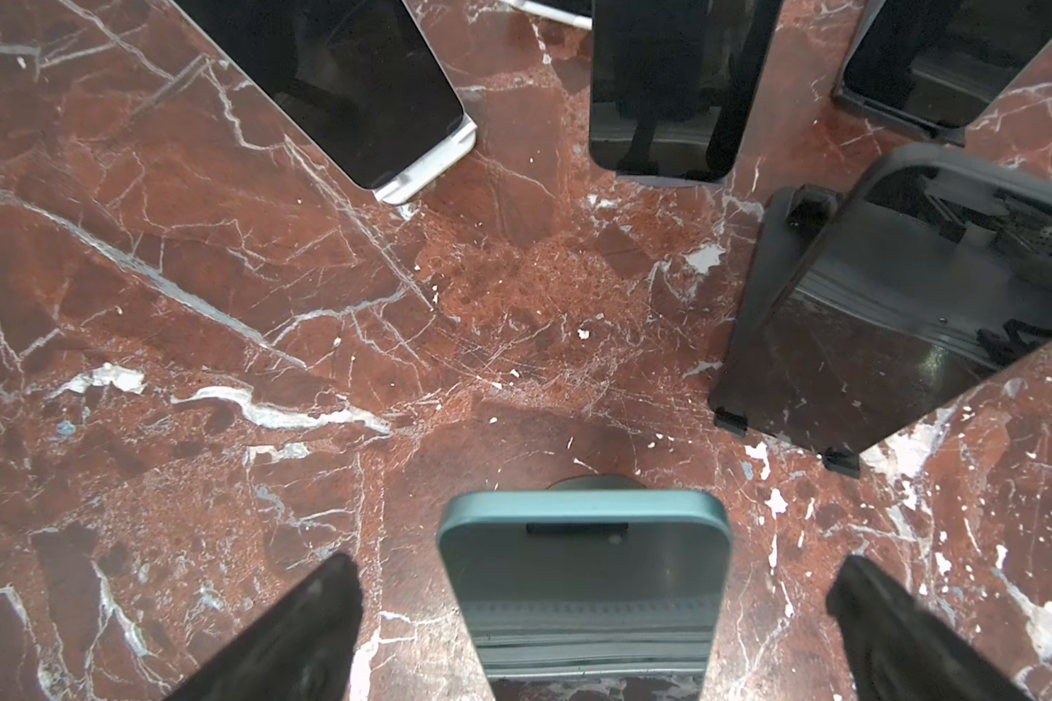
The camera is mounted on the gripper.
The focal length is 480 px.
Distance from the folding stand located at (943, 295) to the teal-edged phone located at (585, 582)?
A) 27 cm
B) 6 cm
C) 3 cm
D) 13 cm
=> D)
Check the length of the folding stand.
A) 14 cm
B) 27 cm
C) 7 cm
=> A)
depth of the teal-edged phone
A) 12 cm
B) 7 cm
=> A)
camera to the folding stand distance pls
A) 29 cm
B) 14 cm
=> B)
